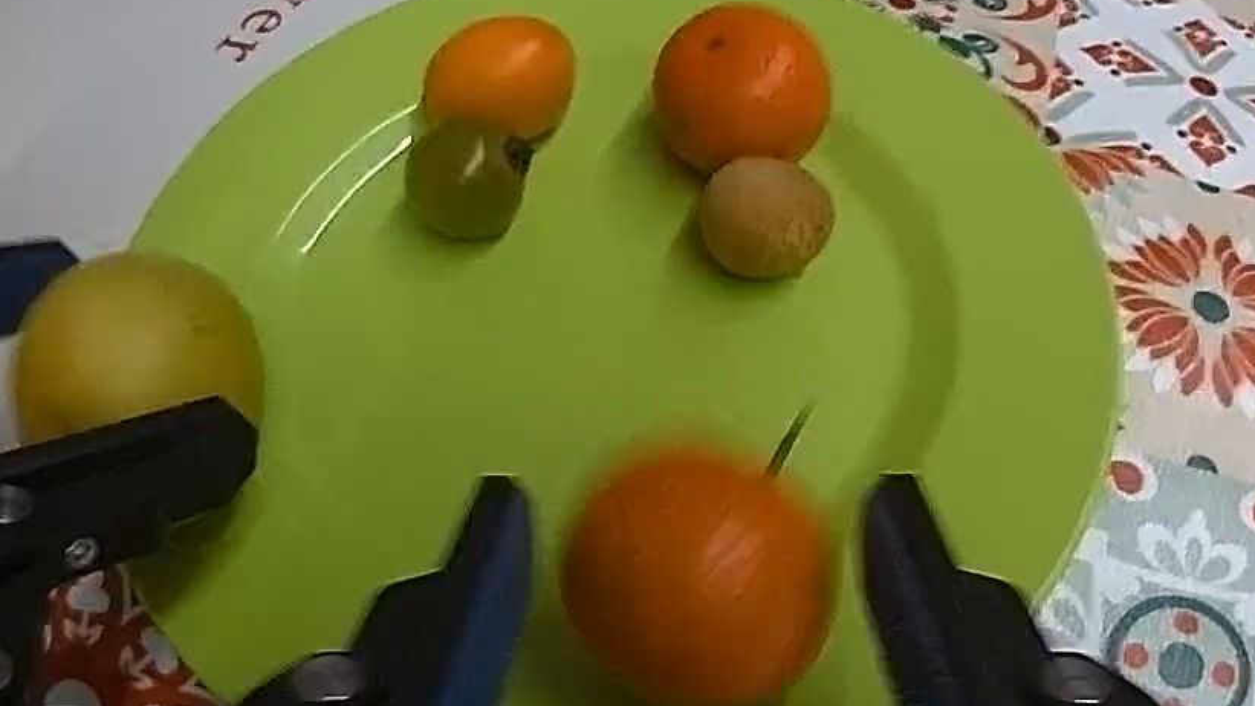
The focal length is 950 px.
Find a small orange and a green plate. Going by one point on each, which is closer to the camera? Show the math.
Small orange: pixel (500, 74), depth ≈ 21.4 cm
Green plate: pixel (951, 336), depth ≈ 18.8 cm
Compare the depths: 18.8 < 21.4
Answer: green plate
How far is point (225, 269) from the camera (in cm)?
19.8
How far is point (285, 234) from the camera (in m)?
0.209
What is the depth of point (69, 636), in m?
0.153
